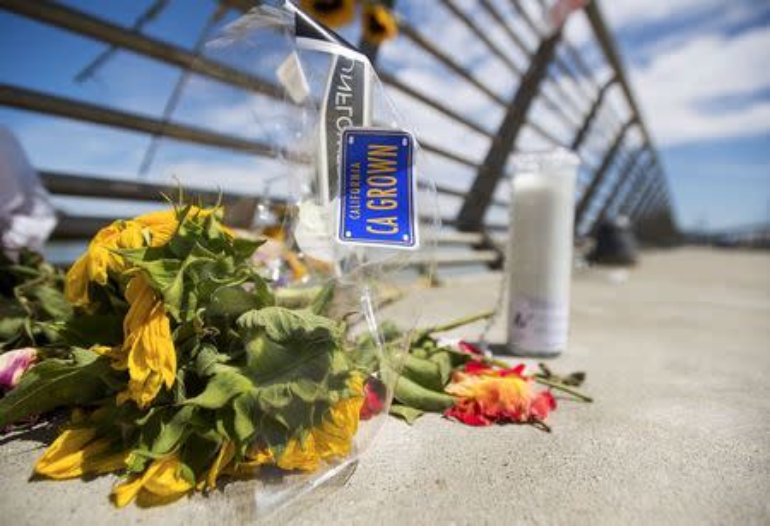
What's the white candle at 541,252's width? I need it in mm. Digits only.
63
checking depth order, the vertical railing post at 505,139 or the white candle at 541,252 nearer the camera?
white candle
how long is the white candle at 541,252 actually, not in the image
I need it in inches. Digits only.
8.1
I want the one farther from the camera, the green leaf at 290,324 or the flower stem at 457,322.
flower stem
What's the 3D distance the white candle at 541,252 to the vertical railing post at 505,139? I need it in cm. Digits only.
107.4
